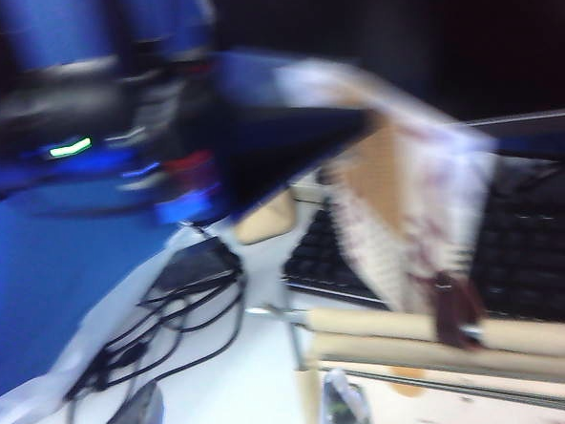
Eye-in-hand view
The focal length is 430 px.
Between the surface at (x=520, y=116) and the surface at (x=533, y=174), which is at greater depth?
the surface at (x=533, y=174)
Between the surface at (x=161, y=372) and the surface at (x=423, y=68), which is at greater depth?
the surface at (x=161, y=372)
Between the surface at (x=16, y=361) and the surface at (x=341, y=279), which is at greater depth?
the surface at (x=16, y=361)
Find the distance between the surface at (x=121, y=90) and the camera. Measure in inches.
7.0in
